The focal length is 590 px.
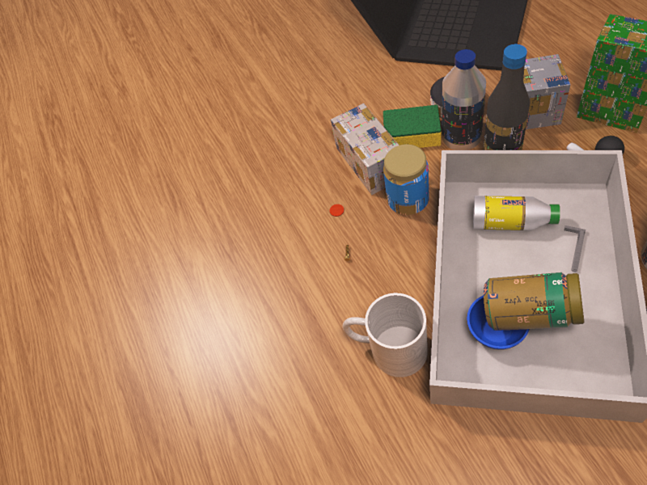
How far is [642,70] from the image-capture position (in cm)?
88.1

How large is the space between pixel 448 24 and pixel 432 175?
1.215 ft

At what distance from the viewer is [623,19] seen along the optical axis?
2.927 ft

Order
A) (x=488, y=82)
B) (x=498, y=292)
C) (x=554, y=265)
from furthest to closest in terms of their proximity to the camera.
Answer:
1. (x=488, y=82)
2. (x=554, y=265)
3. (x=498, y=292)

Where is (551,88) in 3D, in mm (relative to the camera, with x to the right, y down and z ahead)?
(363, -245, 942)

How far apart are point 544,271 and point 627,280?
11.0 cm

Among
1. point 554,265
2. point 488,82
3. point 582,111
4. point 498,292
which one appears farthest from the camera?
point 488,82

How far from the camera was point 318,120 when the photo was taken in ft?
3.65

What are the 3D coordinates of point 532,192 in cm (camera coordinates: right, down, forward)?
(33.3, -7.9, 94.4)

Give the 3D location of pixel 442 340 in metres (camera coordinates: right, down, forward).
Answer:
(0.168, 0.139, 0.836)

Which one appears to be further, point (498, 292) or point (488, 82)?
point (488, 82)

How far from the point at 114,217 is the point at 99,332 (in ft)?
0.74

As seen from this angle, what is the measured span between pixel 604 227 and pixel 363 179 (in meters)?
0.38

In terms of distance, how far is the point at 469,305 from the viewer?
0.86m

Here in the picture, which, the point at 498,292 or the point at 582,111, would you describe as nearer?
the point at 498,292

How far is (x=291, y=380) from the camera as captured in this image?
845mm

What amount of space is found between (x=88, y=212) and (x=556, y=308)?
0.81m

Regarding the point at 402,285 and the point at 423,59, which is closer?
the point at 402,285

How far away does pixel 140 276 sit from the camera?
0.99 m

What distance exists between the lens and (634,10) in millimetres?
1130

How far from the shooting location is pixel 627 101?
93.7 centimetres

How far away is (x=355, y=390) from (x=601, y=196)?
48.6 cm

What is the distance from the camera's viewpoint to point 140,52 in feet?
4.31
